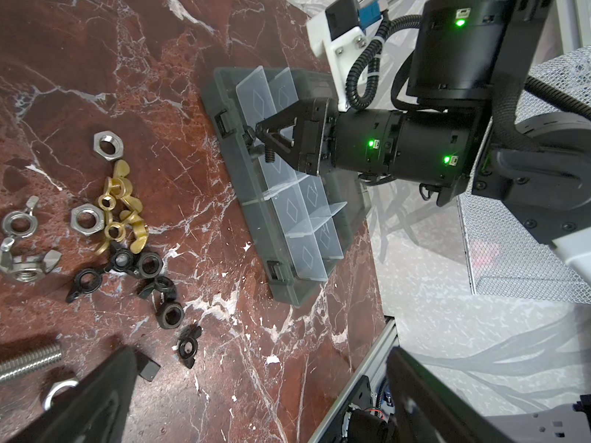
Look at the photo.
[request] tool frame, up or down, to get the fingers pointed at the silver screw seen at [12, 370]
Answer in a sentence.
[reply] Shift down.
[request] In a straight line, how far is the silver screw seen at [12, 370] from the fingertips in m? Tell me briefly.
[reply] 0.190 metres from the fingertips.
